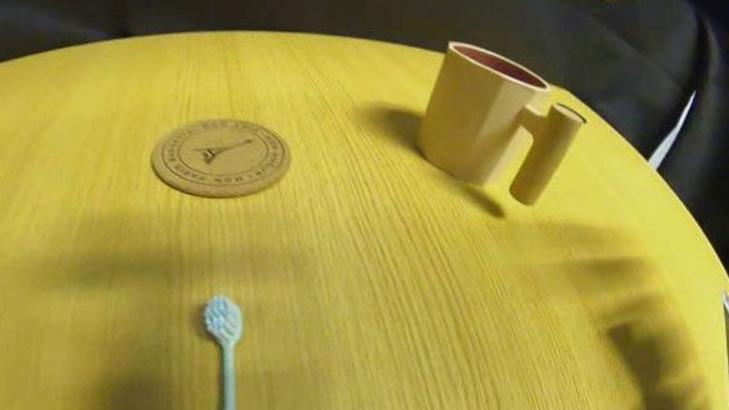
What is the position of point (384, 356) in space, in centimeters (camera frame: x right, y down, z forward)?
(1.2, 7.4, 16.6)

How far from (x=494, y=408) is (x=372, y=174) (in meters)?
0.175

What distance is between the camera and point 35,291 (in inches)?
5.37

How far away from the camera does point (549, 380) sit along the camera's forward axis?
0.605 feet

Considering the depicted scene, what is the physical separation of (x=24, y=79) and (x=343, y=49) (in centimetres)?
37.5

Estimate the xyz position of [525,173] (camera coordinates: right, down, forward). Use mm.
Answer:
(108, -30, 252)

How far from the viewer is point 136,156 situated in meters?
0.230

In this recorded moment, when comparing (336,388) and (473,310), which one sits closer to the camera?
(336,388)

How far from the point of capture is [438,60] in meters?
0.548

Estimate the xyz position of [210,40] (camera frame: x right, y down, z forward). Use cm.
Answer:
(-16.1, -24.1, 43.6)

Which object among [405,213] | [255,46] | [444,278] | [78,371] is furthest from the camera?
[255,46]

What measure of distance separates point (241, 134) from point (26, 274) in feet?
0.578

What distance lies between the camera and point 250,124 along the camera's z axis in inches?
11.19

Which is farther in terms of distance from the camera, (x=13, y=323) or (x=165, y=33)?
(x=165, y=33)

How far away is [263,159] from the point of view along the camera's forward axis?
25.2cm

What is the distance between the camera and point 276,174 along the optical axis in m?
0.244

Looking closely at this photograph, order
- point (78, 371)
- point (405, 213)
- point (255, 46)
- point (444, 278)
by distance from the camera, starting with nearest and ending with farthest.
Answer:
point (78, 371), point (444, 278), point (405, 213), point (255, 46)

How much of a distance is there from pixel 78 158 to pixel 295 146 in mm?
149

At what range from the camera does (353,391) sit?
14.8 cm

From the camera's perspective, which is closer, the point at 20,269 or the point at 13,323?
the point at 13,323

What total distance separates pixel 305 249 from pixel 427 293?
68 mm

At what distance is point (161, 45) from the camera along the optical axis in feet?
1.334

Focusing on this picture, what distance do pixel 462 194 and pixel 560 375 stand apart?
0.488 ft
